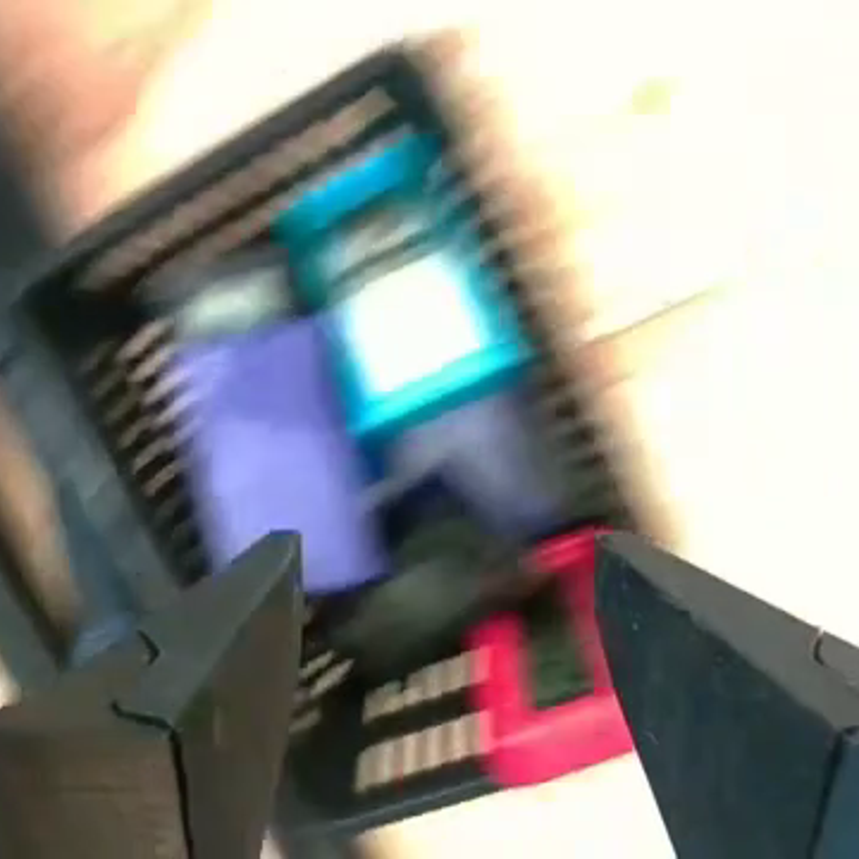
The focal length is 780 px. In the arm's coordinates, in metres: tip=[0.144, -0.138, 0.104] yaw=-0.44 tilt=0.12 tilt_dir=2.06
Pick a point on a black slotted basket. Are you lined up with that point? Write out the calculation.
Black slotted basket: at (382, 764)
Spot straight below the gripper: (445, 429)
Offset right in the image ≈ -0.014 m
Offset up in the image ≈ -0.083 m
Image right, in the arm's axes = (cos(yaw), sin(yaw)) = (cos(-0.44), sin(-0.44)) = (0.905, -0.426)
Image up, in the arm's axes = (-sin(yaw), cos(yaw)) = (0.426, 0.905)
Move = offset right × image right + offset up × image up = -0.014 × (0.905, -0.426) + (-0.083) × (0.426, 0.905) = (-0.048, -0.069) m
New position = tip + move = (0.144, -0.138) + (-0.048, -0.069) = (0.096, -0.207) m
Length of the move = √((-0.048)² + (-0.069)²) = 0.084 m
Lined up (within 0.02 m)? 0.084 ≥ 0.02, so no
